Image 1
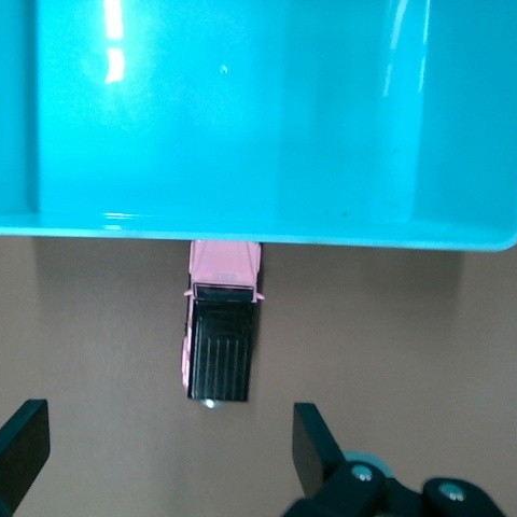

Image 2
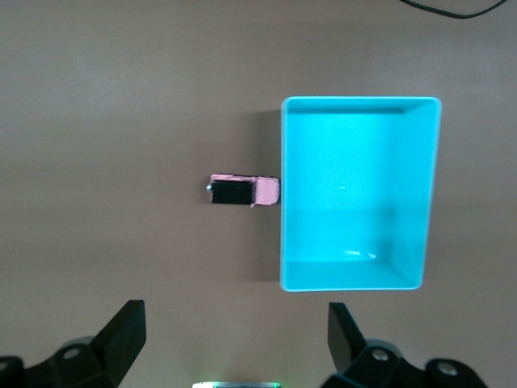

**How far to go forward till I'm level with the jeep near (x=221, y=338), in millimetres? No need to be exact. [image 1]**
146

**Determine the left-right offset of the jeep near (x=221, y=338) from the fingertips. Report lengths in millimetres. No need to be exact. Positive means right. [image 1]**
+27

